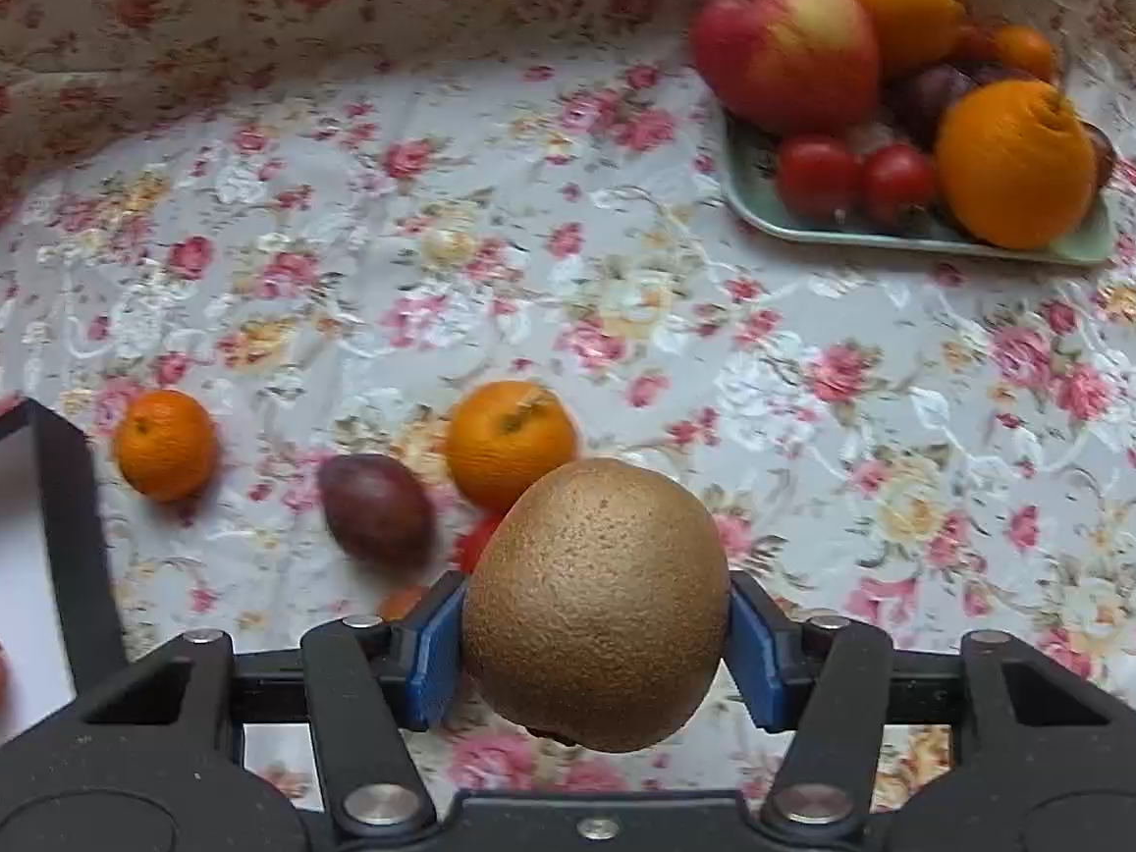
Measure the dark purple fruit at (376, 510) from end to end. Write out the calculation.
Real span: about 3.5 cm
Opposite edges: (374, 455), (379, 565)
Span in the image = sqrt((379 - 374)^2 + (565 - 455)^2) = 110 px
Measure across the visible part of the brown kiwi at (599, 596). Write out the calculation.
Real span: about 4.9 cm
Opposite edges: (564, 739), (632, 465)
Span in the image = sqrt((632 - 564)^2 + (739 - 465)^2) = 282 px
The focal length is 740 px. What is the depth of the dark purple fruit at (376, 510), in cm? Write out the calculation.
Distance = focal length * real span / span in the image = 740 * 3.5 / 110 = 23.5 cm
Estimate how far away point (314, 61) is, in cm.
33.2
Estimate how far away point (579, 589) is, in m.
0.113
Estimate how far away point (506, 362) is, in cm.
26.4
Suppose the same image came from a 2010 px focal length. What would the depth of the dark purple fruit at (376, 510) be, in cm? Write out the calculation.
Distance = focal length * real span / span in the image = 2010 * 3.5 / 110 = 64.0 cm
